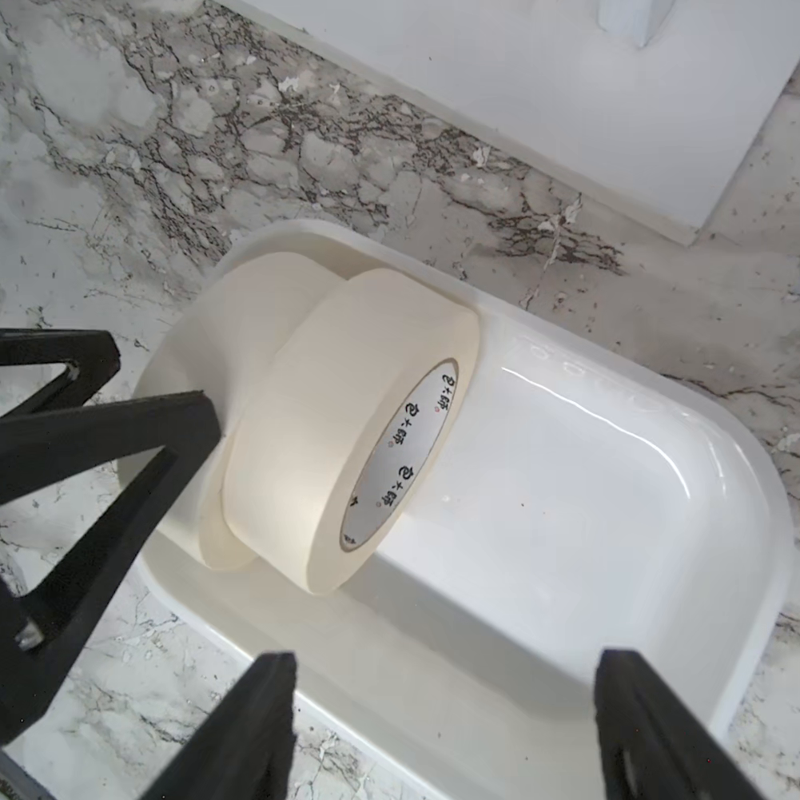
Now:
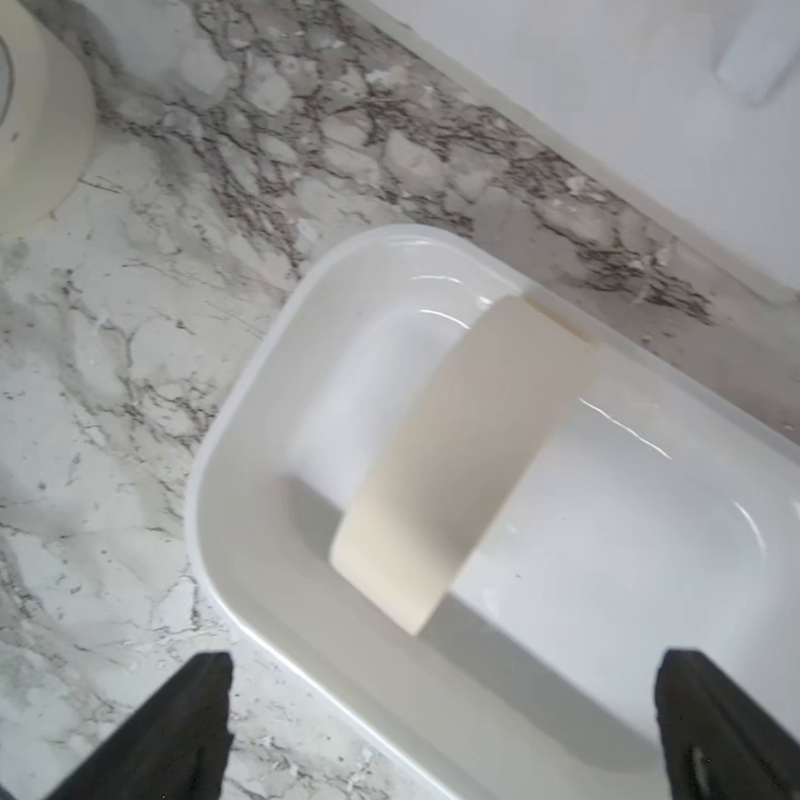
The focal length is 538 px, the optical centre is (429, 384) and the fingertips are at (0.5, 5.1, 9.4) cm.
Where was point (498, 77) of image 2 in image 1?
[390, 65]
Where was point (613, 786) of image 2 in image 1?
[548, 732]
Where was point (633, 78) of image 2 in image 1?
[518, 43]
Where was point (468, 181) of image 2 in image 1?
[380, 170]
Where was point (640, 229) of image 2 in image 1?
[546, 190]
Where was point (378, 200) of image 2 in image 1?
[299, 201]
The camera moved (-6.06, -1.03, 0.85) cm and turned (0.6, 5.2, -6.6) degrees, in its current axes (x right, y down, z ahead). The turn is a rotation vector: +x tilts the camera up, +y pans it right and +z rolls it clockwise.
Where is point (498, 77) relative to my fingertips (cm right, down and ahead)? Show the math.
In image 1: (390, 65)
Lens distortion: small
Corrected for the turn = (390, 65) rotated by (-0.6, -5.2, 6.6) degrees = (378, 65)
Parallax in x = 378 - 498 = -120 px
Pixels from centre = 378 - 429 = -51 px
Depth = (focal length × move right - pixels from centre × move ahead) / parallax = (538 × (-6.06) - (-51) × 0.85) / (-120) = (-3260.28 - (-43.35)) / (-120) = -3216.93 / (-120) = 26.8 cm
Right of the camera ≈ 3.4 cm
Down from the camera ≈ -14.3 cm
Offset = (right, down, depth) - fingertips = (3.4, -14.3, 26.8) - (0.5, 5.1, 9.4) = (2.9, -19.4, 17.4) cm
Between the fingers? no
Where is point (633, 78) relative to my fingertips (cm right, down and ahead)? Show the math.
In image 1: (518, 43)
Lens distortion: small
Corrected for the turn = (518, 43) rotated by (-0.6, -5.2, 6.6) degrees = (505, 65)
Parallax in x = 505 - 633 = -128 px
Pixels from centre = 505 - 429 = 76 px
Depth = (focal length × move right - pixels from centre × move ahead) / parallax = (538 × (-6.06) - 76 × 0.85) / (-128) = (-3260.28 - 64.6) / (-128) = -3324.88 / (-128) = 26.0 cm
Right of the camera ≈ 9.8 cm
Down from the camera ≈ -13.8 cm
Offset = (right, down, depth) - fingertips = (9.8, -13.8, 26.0) - (0.5, 5.1, 9.4) = (9.3, -18.9, 16.6) cm
Between the fingers? no
